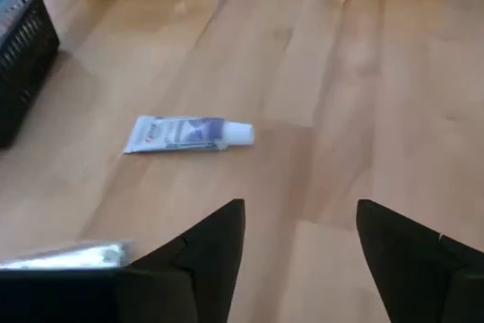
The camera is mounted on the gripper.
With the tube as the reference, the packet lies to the left in the picture.
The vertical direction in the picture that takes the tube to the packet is down.
